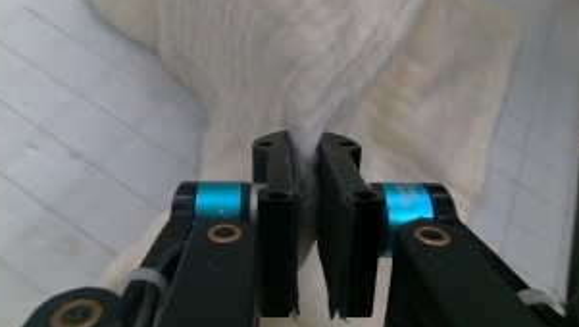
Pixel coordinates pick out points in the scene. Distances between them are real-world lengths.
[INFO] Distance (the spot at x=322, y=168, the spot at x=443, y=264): 3.9 cm
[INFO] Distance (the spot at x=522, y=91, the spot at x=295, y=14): 17.1 cm
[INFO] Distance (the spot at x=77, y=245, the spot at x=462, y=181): 15.1 cm
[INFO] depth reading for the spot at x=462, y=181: 18.2 cm
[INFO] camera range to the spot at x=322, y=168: 9.7 cm
